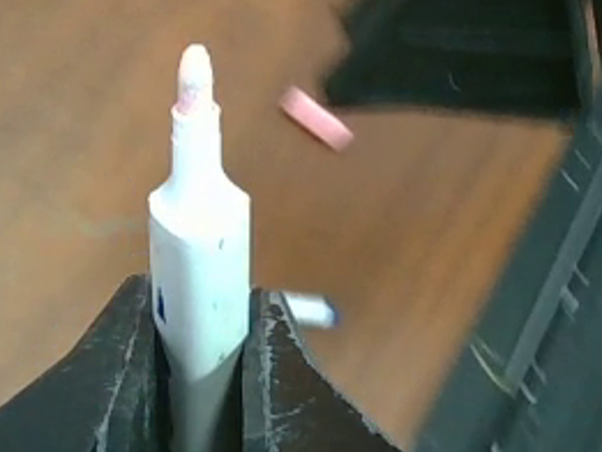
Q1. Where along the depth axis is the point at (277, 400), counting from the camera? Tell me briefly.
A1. Relative to the camera, the point at (277, 400) sits at a depth of 3.9 in.

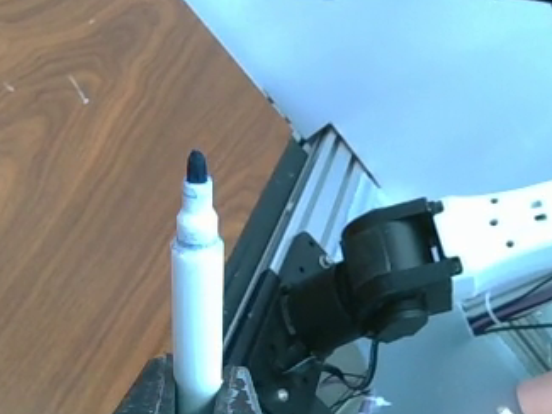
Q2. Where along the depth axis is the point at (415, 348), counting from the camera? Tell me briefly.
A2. Relative to the camera, the point at (415, 348) sits at a depth of 27.4 in.

